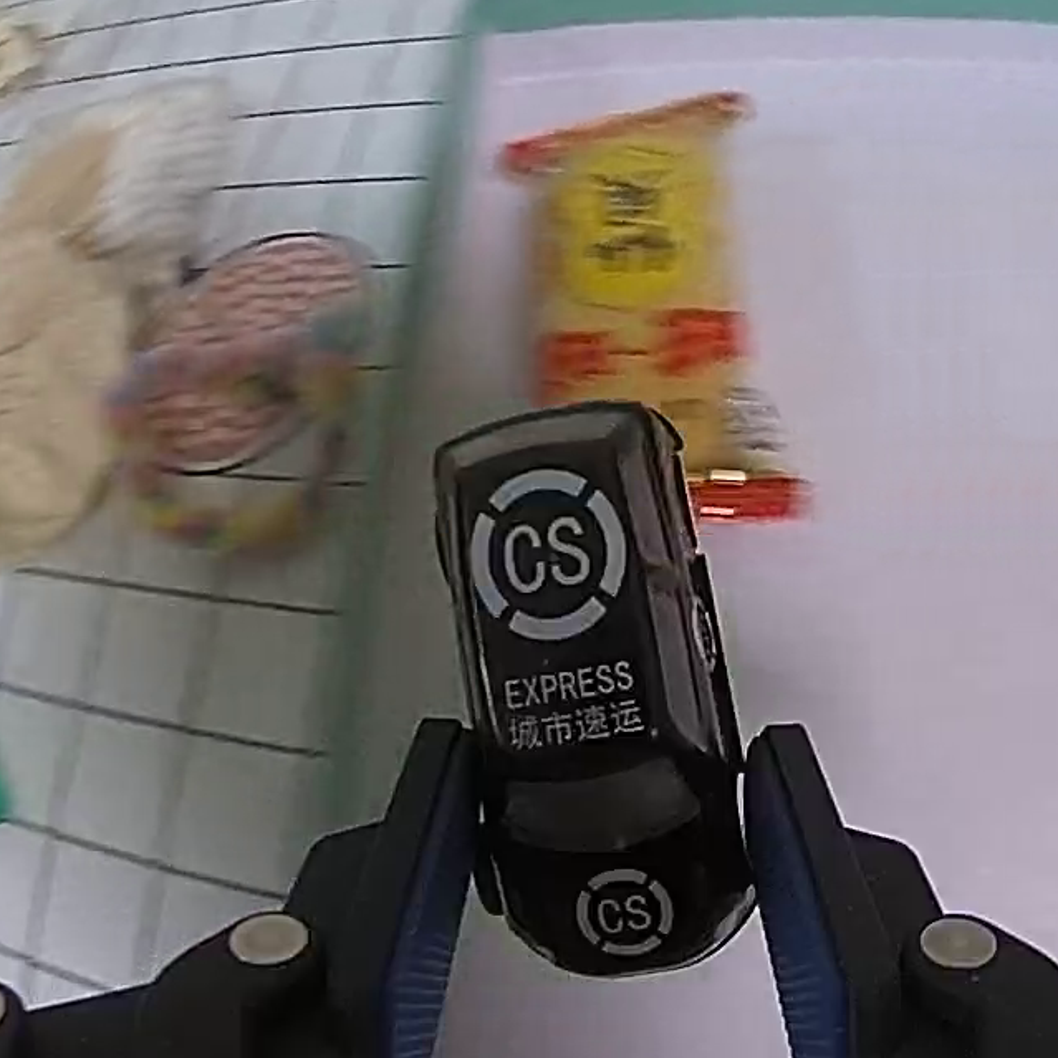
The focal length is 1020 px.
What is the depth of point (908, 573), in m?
0.188
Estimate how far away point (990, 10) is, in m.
0.233
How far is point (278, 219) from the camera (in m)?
0.257
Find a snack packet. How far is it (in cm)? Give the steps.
Location: (641, 312)
Edge pixels: (536, 335), (741, 306)
Apparent span = √((741 − 536)² + (335 − 306)²) = 207 px
Real span ≈ 4.0 cm
Depth = focal length × real span / apparent span = 1020 × 4.0 / 207 = 19.7 cm
